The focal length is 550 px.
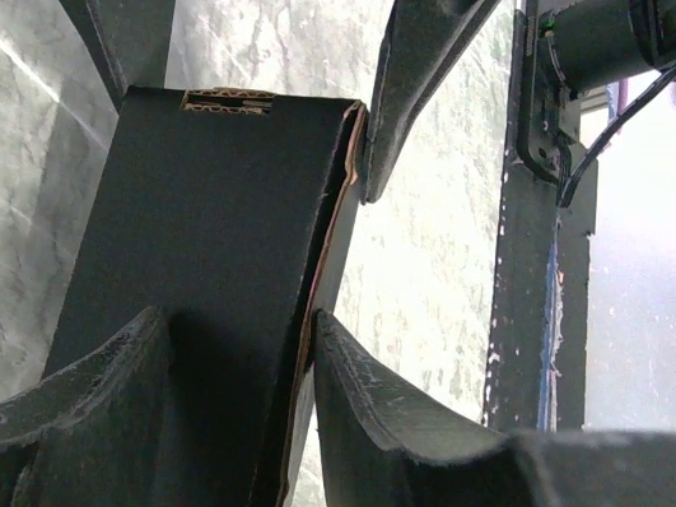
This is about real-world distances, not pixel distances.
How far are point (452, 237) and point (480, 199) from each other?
42 millimetres

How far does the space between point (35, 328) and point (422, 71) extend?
14.3 centimetres

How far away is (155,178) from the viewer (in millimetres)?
155

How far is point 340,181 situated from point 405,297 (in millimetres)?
166

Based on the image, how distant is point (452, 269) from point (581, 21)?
209mm

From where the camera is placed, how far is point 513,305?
14.71 inches

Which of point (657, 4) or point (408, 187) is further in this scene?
point (657, 4)

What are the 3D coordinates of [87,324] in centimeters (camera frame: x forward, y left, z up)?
(15.0, 7.2, -2.0)

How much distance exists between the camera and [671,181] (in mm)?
601

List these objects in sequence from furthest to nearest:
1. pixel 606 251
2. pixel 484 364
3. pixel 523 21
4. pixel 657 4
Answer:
pixel 606 251 → pixel 523 21 → pixel 657 4 → pixel 484 364

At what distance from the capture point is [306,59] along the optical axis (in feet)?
0.890

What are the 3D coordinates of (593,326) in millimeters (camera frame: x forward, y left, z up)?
(443, -192, -56)

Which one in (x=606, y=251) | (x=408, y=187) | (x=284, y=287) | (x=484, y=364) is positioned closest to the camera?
(x=284, y=287)

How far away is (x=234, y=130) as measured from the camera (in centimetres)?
15.2

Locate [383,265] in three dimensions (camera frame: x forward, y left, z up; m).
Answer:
(0.293, -0.023, -0.006)

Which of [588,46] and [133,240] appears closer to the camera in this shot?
[133,240]

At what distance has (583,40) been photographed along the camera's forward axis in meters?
0.402

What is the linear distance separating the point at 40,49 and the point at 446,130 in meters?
0.235

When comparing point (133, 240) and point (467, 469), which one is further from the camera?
point (133, 240)

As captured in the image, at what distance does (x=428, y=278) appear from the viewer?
31.8 cm

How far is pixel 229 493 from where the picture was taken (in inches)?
5.04

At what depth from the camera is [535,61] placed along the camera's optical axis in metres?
0.412

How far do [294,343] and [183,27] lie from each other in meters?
0.156
